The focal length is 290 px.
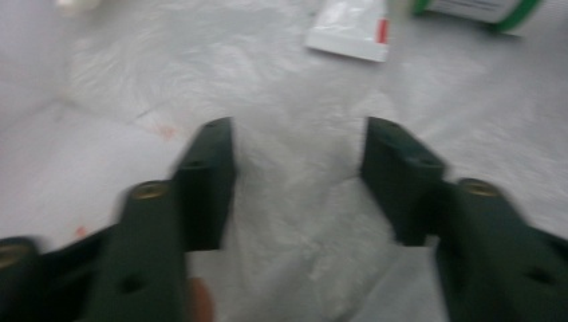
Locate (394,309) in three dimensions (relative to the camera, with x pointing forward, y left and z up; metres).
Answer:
(0.085, -0.033, -0.044)

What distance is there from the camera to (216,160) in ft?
0.238

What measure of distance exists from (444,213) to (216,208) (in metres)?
0.053

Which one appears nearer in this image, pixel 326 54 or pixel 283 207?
pixel 283 207

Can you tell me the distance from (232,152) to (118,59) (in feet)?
0.238

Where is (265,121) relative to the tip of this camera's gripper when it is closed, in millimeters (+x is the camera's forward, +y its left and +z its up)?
(3, 12, 10)

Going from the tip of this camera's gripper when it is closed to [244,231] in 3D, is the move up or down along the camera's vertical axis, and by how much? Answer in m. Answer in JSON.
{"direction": "down", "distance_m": 0.027}

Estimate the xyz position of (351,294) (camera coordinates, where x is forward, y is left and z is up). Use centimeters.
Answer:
(8.7, -2.0, -4.0)

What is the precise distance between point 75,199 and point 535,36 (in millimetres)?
199

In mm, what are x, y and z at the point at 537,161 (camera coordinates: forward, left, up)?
(106, -93, 0)

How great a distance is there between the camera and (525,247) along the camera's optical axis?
49 millimetres

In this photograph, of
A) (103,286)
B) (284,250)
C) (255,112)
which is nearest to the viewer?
(103,286)

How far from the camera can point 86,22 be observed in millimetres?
127

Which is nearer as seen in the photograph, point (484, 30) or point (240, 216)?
point (240, 216)

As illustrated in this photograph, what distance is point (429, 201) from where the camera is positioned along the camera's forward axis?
6.7 centimetres

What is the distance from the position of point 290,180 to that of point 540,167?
0.301 ft

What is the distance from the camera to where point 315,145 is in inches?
4.19

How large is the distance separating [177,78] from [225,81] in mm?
20

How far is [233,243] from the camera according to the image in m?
0.092

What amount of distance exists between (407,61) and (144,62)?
0.364 feet

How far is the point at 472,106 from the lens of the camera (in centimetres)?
11.5

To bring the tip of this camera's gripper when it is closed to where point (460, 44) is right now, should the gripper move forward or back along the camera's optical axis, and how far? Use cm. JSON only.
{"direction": "forward", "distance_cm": 2.0}

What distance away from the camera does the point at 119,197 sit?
0.098 m

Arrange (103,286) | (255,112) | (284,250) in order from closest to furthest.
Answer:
(103,286) < (284,250) < (255,112)

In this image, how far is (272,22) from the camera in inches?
5.10

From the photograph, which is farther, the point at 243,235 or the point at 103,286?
the point at 243,235

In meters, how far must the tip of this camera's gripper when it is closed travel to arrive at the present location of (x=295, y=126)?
0.008
